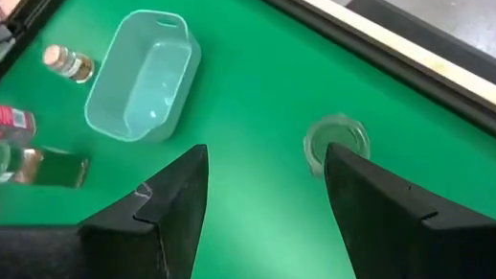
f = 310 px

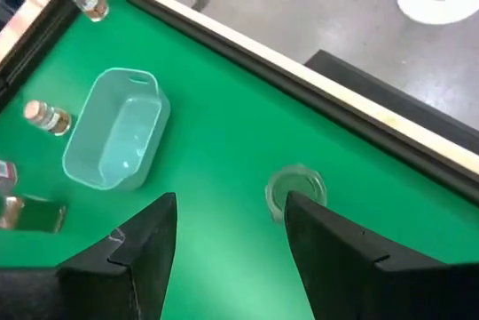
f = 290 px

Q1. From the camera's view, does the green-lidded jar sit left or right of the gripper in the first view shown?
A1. left

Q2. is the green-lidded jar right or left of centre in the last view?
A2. left

